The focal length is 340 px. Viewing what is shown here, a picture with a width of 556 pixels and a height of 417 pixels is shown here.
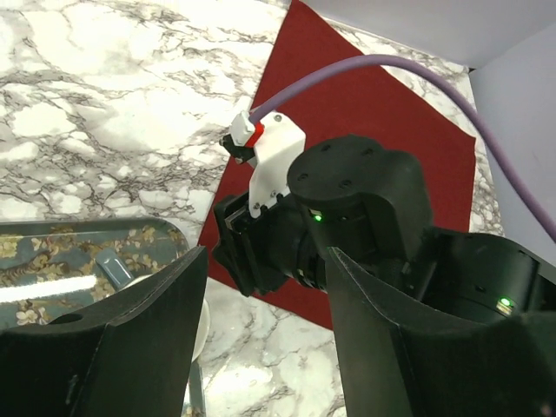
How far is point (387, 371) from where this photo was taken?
2.56 inches

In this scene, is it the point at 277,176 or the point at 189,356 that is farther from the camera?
the point at 277,176

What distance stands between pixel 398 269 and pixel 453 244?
2.12 inches

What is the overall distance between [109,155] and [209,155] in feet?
0.399

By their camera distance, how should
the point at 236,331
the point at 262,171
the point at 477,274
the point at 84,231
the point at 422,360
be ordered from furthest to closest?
the point at 236,331
the point at 84,231
the point at 262,171
the point at 477,274
the point at 422,360

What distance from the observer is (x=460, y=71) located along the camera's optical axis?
0.797m

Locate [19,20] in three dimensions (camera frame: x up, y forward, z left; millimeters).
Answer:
(219, 384, 297)

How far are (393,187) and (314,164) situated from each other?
1.97 inches

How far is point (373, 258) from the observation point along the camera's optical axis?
0.198 meters

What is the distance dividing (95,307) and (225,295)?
354mm

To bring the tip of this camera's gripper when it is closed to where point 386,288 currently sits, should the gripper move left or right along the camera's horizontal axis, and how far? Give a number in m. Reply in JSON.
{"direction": "right", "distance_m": 0.037}

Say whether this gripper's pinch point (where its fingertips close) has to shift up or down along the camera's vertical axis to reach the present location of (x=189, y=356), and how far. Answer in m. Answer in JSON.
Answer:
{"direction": "down", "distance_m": 0.032}

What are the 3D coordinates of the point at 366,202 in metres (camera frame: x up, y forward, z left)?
(0.005, 0.171, -0.043)

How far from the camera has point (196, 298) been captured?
0.130 m

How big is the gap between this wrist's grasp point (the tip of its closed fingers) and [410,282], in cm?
9.8

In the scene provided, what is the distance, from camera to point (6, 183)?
345mm

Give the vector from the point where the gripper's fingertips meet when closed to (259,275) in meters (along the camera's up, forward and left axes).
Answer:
(-0.035, 0.141, 0.012)

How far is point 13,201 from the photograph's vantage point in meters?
0.345

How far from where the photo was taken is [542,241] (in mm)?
699

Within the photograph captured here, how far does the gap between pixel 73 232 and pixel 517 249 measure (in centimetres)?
39.3

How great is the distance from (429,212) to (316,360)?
33.5 centimetres

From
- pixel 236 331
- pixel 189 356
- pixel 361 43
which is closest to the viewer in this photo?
pixel 189 356

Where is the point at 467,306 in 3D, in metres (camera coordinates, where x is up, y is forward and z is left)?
(-0.050, 0.180, -0.100)

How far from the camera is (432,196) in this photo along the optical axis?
0.645 metres

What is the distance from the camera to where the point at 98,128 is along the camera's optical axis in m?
0.398

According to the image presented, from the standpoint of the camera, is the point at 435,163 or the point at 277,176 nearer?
the point at 277,176

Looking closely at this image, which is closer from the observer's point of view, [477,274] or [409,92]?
[477,274]
